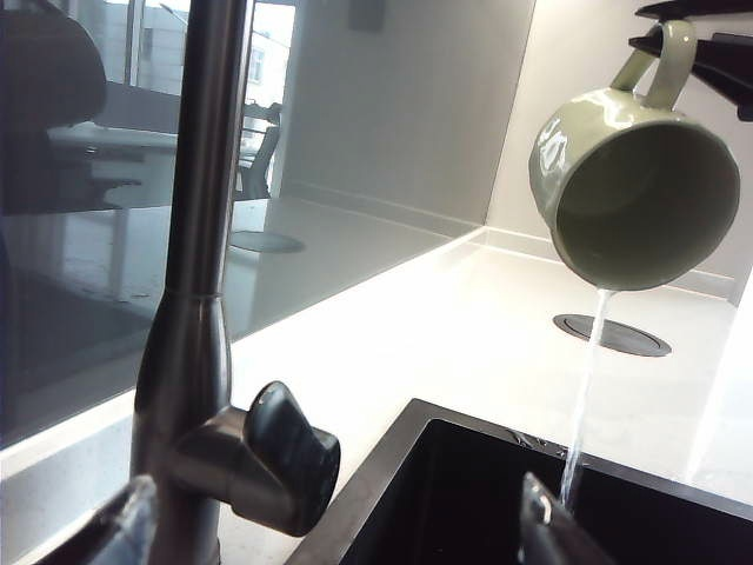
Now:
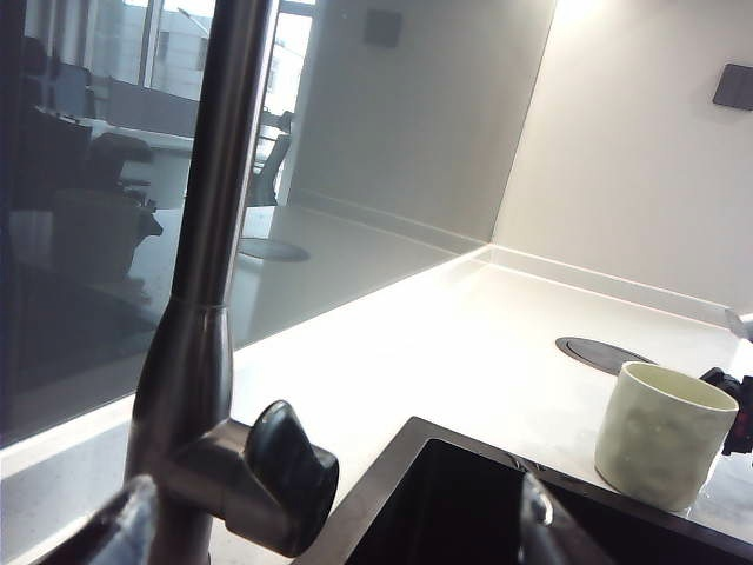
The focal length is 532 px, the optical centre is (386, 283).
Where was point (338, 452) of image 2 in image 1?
[339, 435]
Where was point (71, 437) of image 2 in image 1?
[77, 433]
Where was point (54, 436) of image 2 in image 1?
[60, 432]
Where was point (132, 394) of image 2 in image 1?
[133, 389]
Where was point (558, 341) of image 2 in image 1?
[555, 319]
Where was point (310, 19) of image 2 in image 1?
[293, 8]
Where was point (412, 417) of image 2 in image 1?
[413, 399]
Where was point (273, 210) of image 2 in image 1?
[266, 202]
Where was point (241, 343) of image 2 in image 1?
[241, 334]
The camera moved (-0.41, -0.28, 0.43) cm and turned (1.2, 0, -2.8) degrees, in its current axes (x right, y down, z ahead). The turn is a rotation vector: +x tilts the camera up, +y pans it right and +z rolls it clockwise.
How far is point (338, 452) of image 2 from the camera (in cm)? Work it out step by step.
In image 1: (339, 435)
Lens distortion: small
Without the rotation = (339, 435) rotated by (-1.2, 0, 2.8) degrees = (331, 445)
Shift in x = 331 - 338 = -7 px, too small to triangulate
Estimated depth ≈ 39.1 cm
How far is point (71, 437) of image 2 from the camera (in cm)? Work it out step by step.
In image 1: (77, 433)
Lens distortion: small
Without the rotation = (77, 433) rotated by (-1.2, 0, 2.8) degrees = (68, 430)
Shift in y = 430 - 437 = -7 px, too small to triangulate
Estimated depth ≈ 27.4 cm
